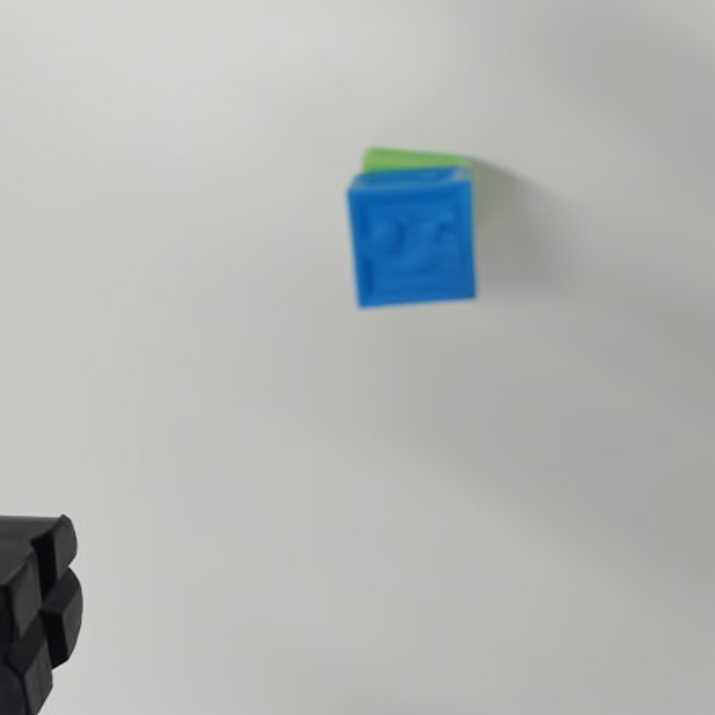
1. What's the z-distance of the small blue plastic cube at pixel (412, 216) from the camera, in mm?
Around 362 millimeters.
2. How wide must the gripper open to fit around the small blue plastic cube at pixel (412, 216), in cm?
Around 5.2 centimeters.
